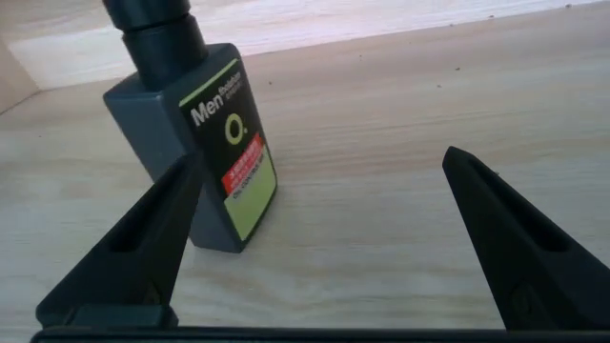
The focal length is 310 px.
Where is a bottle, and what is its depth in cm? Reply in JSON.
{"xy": [181, 105], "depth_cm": 12.7}
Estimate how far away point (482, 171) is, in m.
0.10
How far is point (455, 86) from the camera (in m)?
0.28
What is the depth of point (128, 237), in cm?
8.1
